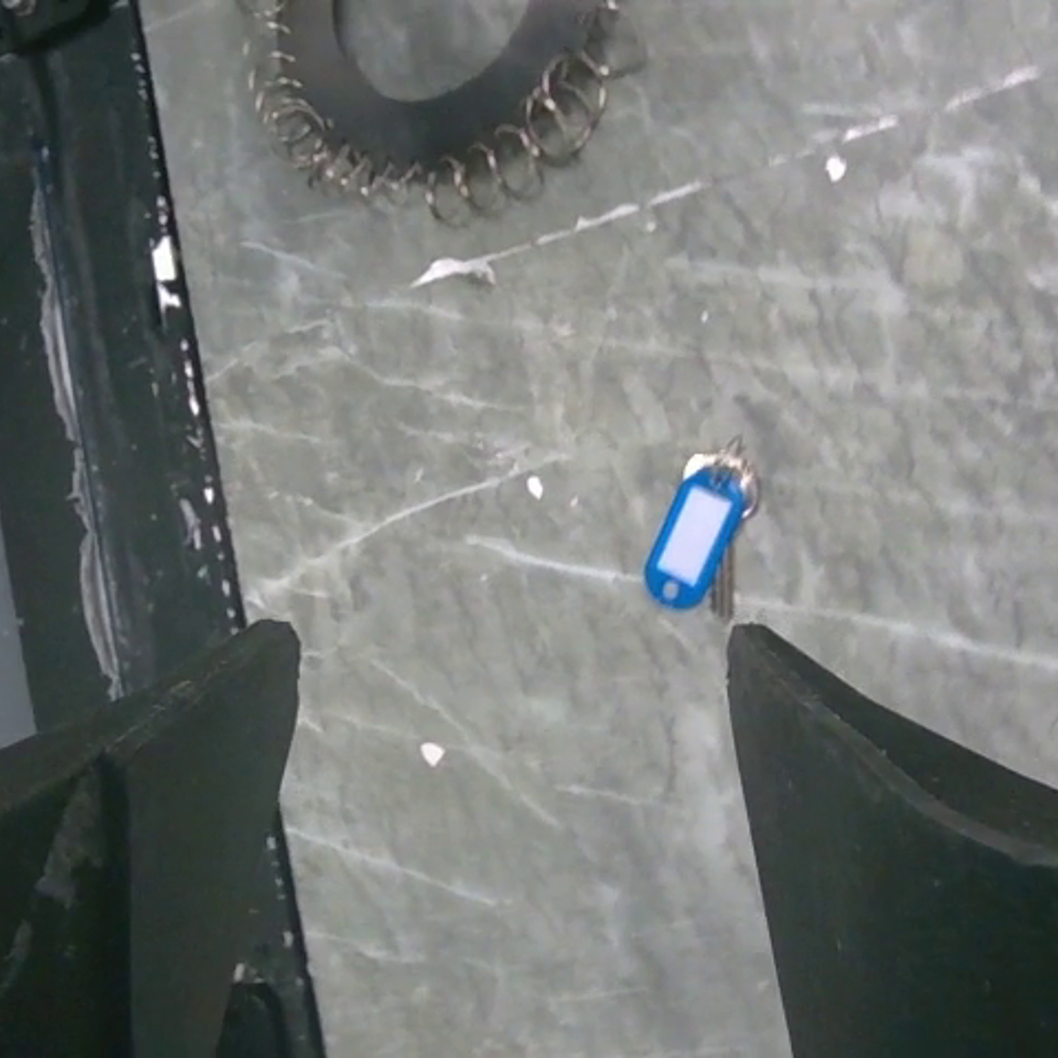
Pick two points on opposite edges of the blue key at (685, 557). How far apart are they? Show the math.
Real size ~ 4.8 cm
Edges: (664, 605), (724, 472)
Size in pixels = sqrt((724 - 664)**2 + (605 - 472)**2) = 146 px
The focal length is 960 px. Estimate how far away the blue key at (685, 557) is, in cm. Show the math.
Distance = focal length * real size / size in pixels = 960 * 4.8 / 146 = 31.6 cm
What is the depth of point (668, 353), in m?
0.322
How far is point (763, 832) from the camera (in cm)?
12.5
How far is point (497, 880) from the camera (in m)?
0.347
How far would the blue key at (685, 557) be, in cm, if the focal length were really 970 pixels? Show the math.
Distance = focal length * real size / size in pixels = 970 * 4.8 / 146 = 31.9 cm
